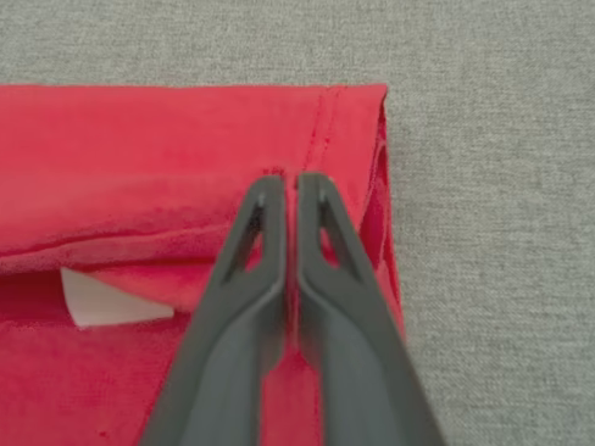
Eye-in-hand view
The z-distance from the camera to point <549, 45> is 214 millimeters.
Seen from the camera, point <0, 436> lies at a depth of 154 millimeters.
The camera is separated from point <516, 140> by 194 millimeters.
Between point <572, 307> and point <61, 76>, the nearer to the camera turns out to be point <572, 307>.
